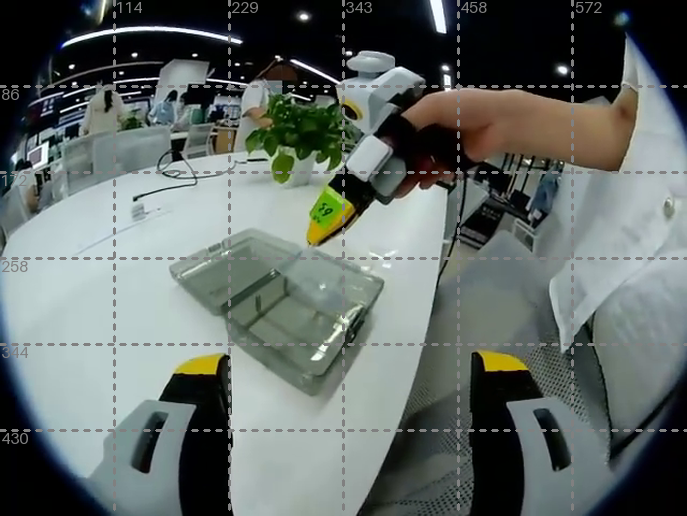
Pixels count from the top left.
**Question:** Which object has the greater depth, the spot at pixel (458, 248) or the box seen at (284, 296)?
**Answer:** spot at pixel (458, 248)

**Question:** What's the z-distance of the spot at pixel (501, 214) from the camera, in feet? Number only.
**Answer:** 7.7

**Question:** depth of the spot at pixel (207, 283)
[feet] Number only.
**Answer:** 0.8

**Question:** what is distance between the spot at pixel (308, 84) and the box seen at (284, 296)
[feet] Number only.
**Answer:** 19.9

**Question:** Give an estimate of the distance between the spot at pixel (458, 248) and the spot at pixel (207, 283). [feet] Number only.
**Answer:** 9.1

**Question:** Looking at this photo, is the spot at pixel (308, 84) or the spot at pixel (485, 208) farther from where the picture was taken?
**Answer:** spot at pixel (308, 84)

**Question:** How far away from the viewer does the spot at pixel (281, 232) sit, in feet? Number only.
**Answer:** 1.4

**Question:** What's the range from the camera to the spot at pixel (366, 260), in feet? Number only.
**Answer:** 1.4

